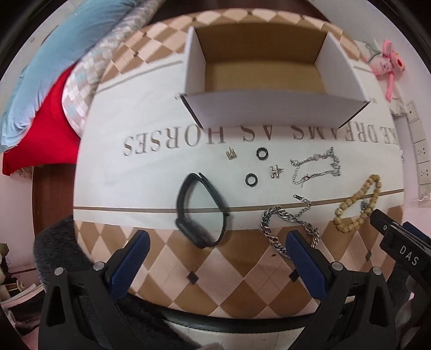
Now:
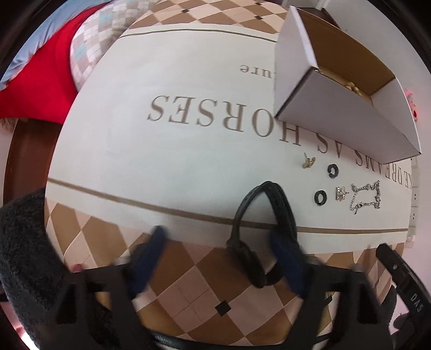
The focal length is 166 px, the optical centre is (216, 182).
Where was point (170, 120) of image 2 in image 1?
[136, 152]
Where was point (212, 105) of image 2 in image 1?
[158, 134]
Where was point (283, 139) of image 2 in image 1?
[210, 142]
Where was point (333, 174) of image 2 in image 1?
[263, 156]
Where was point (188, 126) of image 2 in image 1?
[146, 154]
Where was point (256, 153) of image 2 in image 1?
[190, 159]
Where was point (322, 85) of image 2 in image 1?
[200, 99]
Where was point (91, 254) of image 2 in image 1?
[108, 249]
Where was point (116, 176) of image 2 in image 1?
[114, 196]
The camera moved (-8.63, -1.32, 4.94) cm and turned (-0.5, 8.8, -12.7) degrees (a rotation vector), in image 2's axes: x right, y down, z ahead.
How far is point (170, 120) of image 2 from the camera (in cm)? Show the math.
Same point in image 1: (136, 152)
Lens distortion: too large to triangulate
Depth by eye ≈ 13.6 cm
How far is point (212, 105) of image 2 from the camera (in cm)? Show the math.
Same point in image 1: (158, 134)
Lens distortion: too large to triangulate
Depth by eye ≈ 13.8 cm
